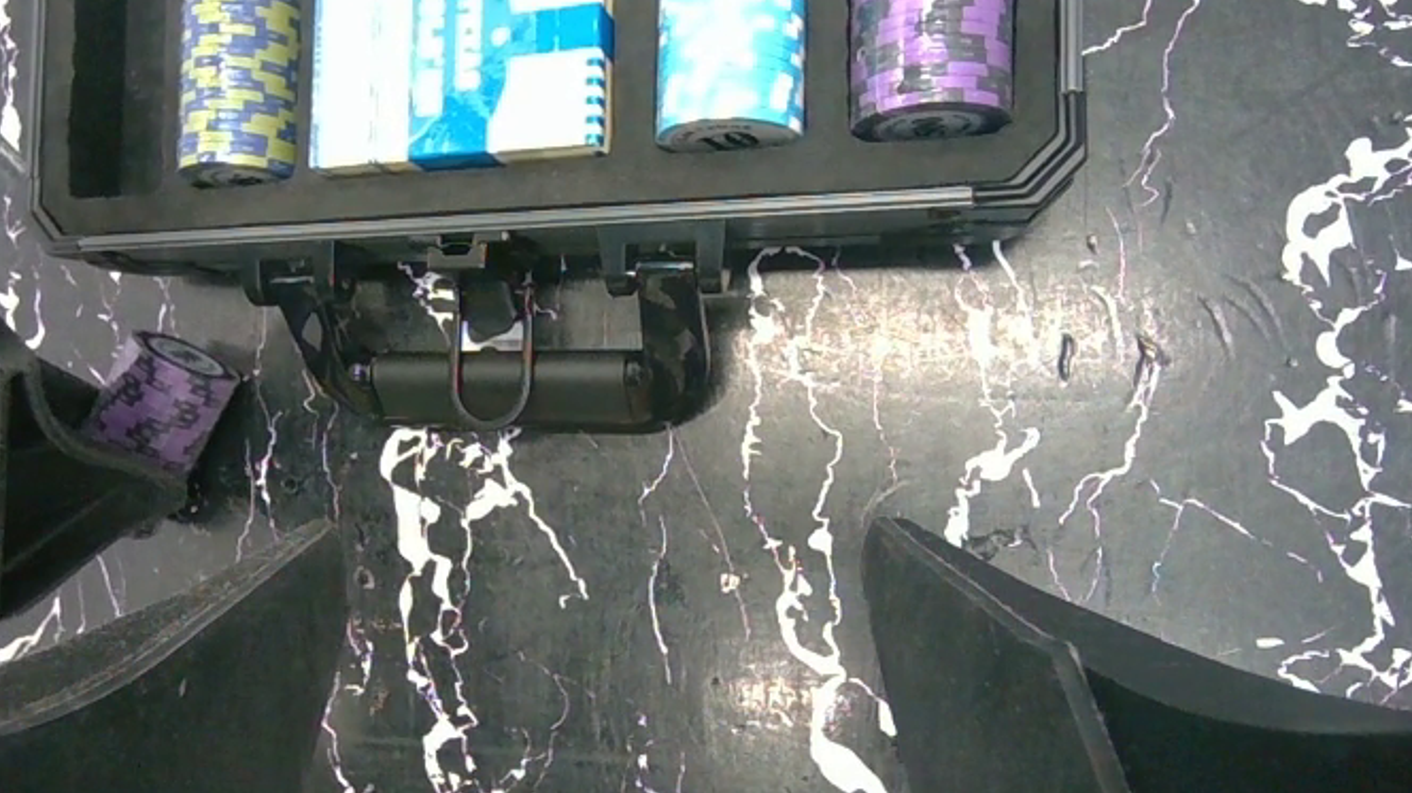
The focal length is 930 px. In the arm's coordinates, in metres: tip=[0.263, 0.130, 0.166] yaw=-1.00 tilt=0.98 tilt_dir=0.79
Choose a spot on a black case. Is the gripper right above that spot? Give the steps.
Black case: at (651, 209)
Going straight down, the gripper lands at: (754, 511)
Gap right in the picture ≈ -0.018 m
Gap up in the picture ≈ 0.084 m
Picture right, in the arm's axes = (cos(yaw), sin(yaw)) = (cos(-1.00), sin(-1.00)) = (0.540, -0.841)
Picture up, in the arm's axes = (-sin(yaw), cos(yaw)) = (0.841, 0.540)
Move = gap right · picture right + gap up · picture up = -0.018 · (0.540, -0.841) + 0.084 · (0.841, 0.540) = (0.061, 0.060) m
Goal = tip + move = (0.263, 0.130) + (0.061, 0.060) = (0.324, 0.190) m
Distance to move = √(0.061² + 0.060²) = 0.086 m
Lined up (within 0.02 m)? 0.086 ≥ 0.02, so no
